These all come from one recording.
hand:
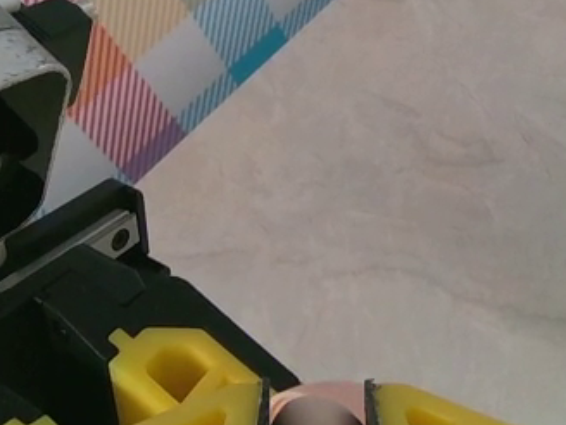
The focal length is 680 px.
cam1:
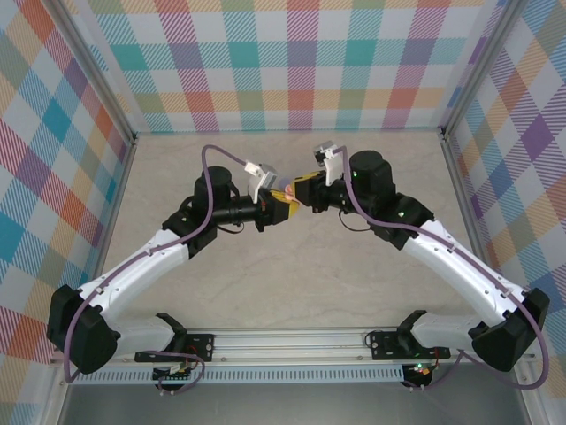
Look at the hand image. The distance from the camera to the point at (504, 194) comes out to 51.3 centimetres.
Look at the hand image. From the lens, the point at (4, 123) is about 9.8 centimetres away.
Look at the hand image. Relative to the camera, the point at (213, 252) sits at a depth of 61.3 centimetres.
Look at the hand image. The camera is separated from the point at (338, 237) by 55.9 centimetres.
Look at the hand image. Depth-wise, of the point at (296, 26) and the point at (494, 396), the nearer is the point at (494, 396).
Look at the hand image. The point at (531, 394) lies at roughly 41.7 centimetres from the camera.
